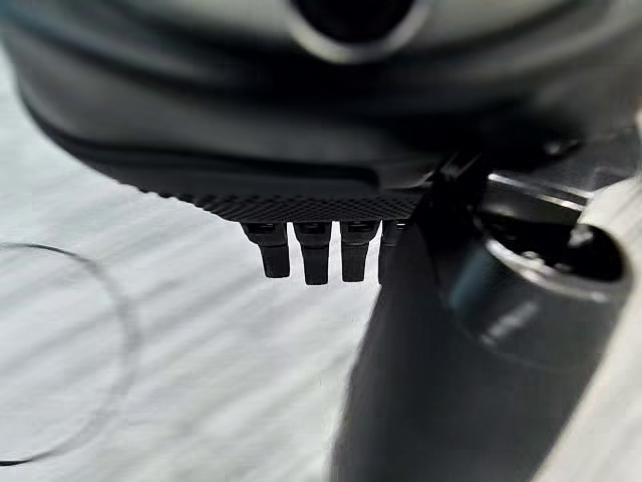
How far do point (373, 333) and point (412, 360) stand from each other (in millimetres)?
14

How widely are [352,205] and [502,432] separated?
0.221 ft

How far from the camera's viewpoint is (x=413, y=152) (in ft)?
0.195

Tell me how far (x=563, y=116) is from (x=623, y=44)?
12mm

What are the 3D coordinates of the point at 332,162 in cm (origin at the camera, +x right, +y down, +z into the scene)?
(-0.1, -1.9, 6.2)

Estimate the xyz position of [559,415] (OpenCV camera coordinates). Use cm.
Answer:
(5.4, 3.9, 7.4)

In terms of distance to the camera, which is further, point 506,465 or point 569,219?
point 506,465

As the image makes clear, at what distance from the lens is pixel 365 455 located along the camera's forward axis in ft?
0.321

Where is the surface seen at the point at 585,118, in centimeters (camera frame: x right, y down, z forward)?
(4.5, -2.4, 5.4)

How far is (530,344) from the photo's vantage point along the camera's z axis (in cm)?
6.1

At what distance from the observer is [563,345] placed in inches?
2.40

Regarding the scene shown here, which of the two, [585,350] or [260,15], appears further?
[585,350]

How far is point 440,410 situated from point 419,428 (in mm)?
10

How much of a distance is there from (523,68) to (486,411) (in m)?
0.071

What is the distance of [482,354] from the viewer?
62 mm

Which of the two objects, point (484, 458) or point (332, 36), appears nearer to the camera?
point (332, 36)

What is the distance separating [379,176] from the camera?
0.217ft

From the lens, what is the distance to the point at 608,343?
6.4 cm

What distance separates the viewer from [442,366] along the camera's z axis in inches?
2.63

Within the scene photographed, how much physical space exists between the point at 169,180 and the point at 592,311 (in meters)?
0.090

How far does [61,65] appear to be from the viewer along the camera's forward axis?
4.7 centimetres
